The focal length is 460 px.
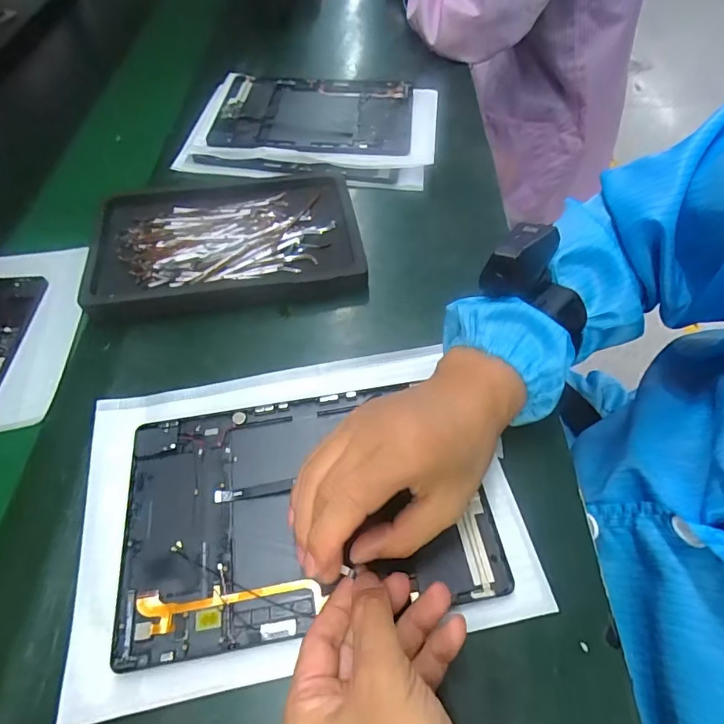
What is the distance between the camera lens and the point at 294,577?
0.939 feet

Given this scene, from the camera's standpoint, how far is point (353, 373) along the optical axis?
36.8 cm

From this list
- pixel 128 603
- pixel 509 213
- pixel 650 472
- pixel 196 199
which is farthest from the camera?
pixel 509 213

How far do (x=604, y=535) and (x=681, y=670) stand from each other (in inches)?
4.01

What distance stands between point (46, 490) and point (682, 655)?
40.2cm

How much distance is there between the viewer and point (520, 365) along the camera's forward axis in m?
0.30

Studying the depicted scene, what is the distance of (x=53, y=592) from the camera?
0.28 metres

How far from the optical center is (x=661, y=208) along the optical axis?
30.0cm

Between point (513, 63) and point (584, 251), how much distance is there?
575 millimetres

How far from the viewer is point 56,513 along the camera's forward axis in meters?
0.31

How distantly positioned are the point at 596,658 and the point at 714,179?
11.71 inches

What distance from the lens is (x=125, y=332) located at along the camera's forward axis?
1.270ft

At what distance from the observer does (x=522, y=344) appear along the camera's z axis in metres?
0.30

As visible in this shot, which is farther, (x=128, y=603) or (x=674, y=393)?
(x=674, y=393)

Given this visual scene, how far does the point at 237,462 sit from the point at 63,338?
0.20 metres

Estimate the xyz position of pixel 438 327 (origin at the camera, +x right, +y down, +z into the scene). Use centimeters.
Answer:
(6.5, -3.0, 39.8)

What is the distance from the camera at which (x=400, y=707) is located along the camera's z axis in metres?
0.18

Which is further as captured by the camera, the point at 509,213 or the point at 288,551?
the point at 509,213

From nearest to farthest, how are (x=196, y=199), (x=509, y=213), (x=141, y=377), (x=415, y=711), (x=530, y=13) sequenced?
(x=415, y=711), (x=141, y=377), (x=196, y=199), (x=530, y=13), (x=509, y=213)

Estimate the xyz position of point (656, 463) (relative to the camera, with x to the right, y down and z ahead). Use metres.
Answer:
(0.200, 0.069, 0.317)

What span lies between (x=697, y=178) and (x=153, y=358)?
0.41 meters

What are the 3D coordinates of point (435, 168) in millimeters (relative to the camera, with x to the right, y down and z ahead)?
(78, -208, 498)

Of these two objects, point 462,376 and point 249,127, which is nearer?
point 462,376
